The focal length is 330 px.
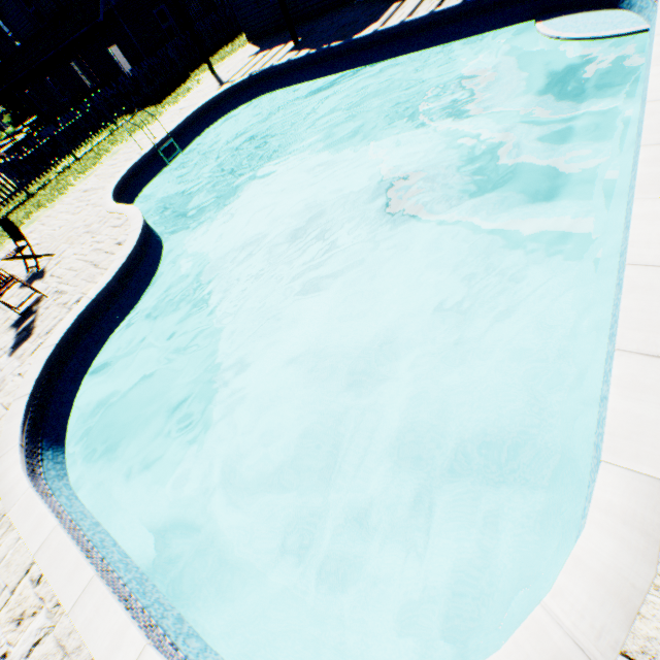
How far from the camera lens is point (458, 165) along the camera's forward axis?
7891 millimetres

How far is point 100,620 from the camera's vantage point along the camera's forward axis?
8.41 feet

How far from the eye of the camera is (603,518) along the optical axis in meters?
1.87

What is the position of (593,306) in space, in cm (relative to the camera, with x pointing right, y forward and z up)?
(375, 469, 33)

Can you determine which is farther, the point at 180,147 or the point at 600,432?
the point at 180,147

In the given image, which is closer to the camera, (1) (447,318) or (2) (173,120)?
(1) (447,318)

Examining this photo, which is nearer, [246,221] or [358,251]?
[358,251]

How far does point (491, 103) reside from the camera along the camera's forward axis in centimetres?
740

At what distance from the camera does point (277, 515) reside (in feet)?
16.6

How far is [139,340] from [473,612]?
6967 mm

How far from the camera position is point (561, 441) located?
4301mm

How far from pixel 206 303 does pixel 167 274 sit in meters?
1.37

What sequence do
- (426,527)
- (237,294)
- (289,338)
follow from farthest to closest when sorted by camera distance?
(237,294) > (289,338) > (426,527)

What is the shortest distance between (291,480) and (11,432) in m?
3.90

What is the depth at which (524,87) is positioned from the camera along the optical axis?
727 cm

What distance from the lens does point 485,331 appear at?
18.3ft

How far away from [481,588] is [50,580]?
4.36m

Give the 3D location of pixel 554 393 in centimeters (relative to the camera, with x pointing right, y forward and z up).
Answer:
(317, 466, -90)

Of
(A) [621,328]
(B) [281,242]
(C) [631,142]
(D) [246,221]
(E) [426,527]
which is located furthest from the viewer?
(D) [246,221]

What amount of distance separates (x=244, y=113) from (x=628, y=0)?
1115 cm

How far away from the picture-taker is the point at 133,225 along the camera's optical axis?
7.29m

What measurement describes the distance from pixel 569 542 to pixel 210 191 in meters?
14.2

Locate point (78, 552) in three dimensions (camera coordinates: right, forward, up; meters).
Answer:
(-2.28, 2.99, -2.02)
